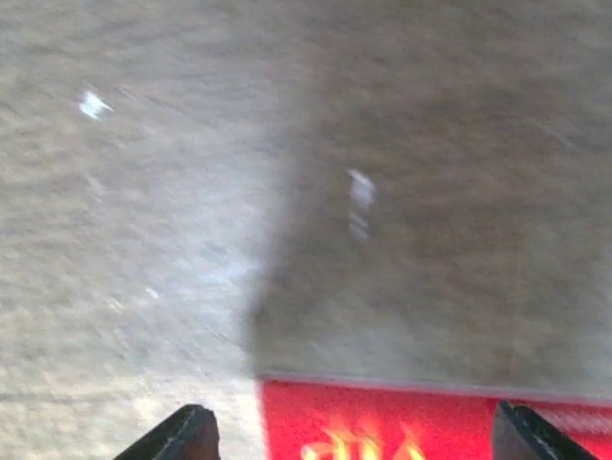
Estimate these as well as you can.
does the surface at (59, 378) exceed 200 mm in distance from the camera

no

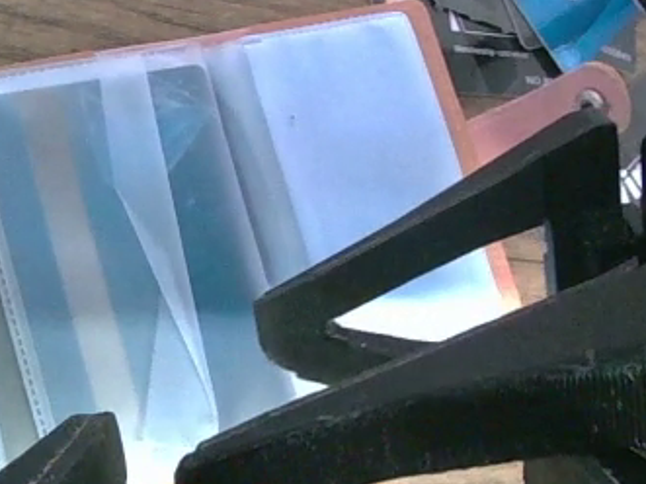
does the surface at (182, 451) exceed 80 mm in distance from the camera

yes

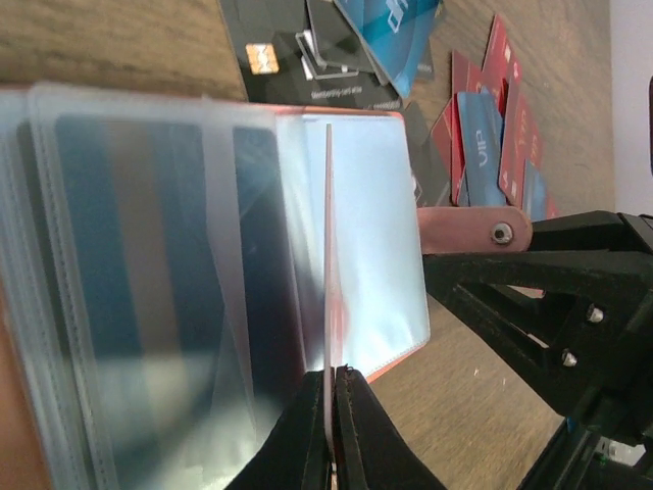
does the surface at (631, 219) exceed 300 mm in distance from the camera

no

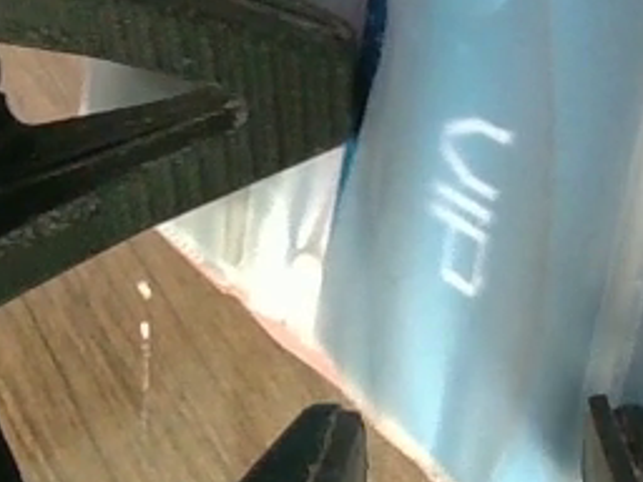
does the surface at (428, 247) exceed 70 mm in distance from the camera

yes

